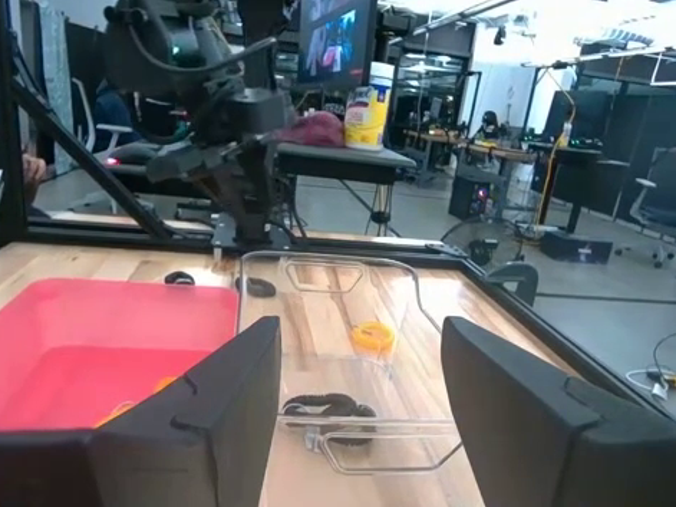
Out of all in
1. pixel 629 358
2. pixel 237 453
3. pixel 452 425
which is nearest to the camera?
pixel 237 453

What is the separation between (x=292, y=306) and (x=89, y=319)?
0.242 meters

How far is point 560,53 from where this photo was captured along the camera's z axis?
16.485 ft

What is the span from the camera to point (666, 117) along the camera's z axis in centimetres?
409.6

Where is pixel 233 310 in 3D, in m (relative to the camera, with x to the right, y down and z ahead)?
(-0.102, 0.056, 0.445)

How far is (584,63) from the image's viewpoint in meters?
4.875

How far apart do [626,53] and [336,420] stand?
18.595 ft

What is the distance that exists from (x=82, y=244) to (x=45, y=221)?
0.295 feet

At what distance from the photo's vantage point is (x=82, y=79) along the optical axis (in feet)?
12.141

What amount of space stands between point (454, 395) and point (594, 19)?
593.7cm

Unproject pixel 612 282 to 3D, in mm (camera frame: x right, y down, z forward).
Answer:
(2174, 230, 3735)

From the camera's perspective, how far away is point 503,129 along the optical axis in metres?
5.049

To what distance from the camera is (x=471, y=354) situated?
0.090m

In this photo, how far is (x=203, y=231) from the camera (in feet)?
2.600

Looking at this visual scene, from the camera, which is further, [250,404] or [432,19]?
[432,19]

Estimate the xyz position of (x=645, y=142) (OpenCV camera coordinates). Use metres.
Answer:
(2.707, -0.973, 4.160)

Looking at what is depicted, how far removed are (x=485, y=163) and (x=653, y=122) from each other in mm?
1459

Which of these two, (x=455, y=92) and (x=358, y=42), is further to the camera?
(x=455, y=92)

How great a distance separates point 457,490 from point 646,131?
4824 millimetres

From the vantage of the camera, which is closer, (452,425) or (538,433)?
(538,433)

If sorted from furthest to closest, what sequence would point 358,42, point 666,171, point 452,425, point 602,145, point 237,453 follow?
point 602,145, point 666,171, point 358,42, point 452,425, point 237,453

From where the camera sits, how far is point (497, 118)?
5125 millimetres

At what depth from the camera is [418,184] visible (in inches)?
212.42
